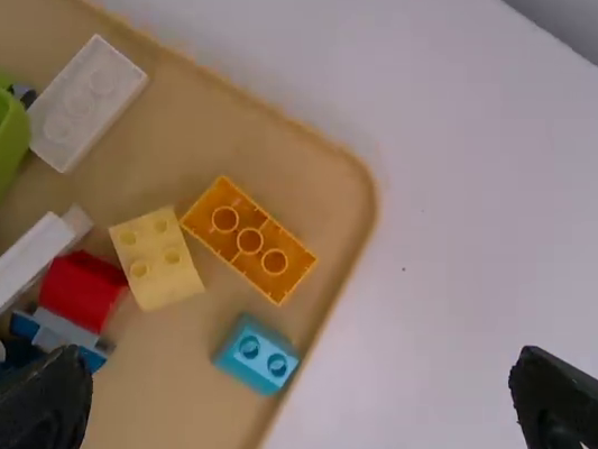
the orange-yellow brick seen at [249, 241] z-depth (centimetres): 22.0
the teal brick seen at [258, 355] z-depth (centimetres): 21.1
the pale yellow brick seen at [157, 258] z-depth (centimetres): 21.3
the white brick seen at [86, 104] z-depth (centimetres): 21.6
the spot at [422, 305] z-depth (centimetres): 25.7
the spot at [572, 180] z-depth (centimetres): 27.1
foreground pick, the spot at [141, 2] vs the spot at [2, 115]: spot at [2, 115]
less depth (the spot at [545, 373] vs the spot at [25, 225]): spot at [545, 373]
